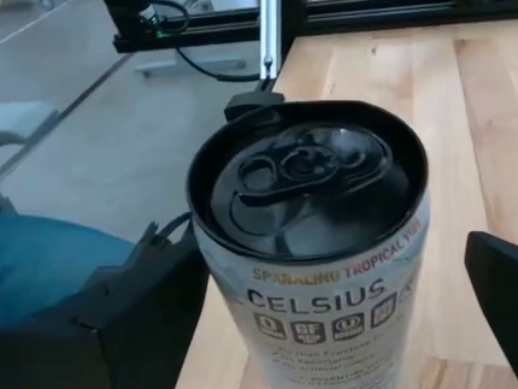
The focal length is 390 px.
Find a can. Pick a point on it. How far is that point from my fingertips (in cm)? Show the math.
Where the fingertips would meet: at (343, 245), depth ≈ 10.9 cm
Can: at (307, 181), depth ≈ 8.7 cm
Forward = object depth - fingertip depth = 8.7 - 10.9 = -2.2 cm
Right of the fingertips ≈ -1.0 cm
Down from the fingertips ≈ -1.8 cm
Straight-line distance = sqrt(forward^2 + right^2 + down^2) = sqrt((-2.2)^2 + (-1.0)^2 + (-1.8)^2) = 3.0 cm
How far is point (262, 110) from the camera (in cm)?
10.2
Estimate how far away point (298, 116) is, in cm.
10.5
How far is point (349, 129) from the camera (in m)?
0.101
